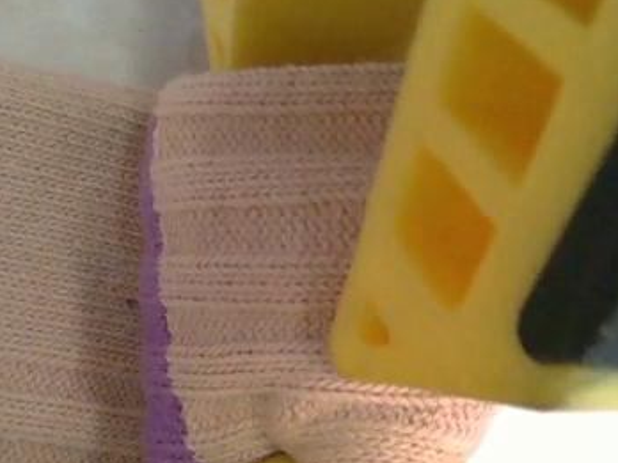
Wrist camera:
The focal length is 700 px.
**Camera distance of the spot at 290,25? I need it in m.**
0.089 m

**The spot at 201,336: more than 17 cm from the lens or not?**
Nope

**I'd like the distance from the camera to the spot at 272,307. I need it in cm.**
8.2 cm

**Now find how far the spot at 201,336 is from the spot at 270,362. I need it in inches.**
0.4 in

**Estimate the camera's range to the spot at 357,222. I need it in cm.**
7.9 cm

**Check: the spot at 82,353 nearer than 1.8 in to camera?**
Nope

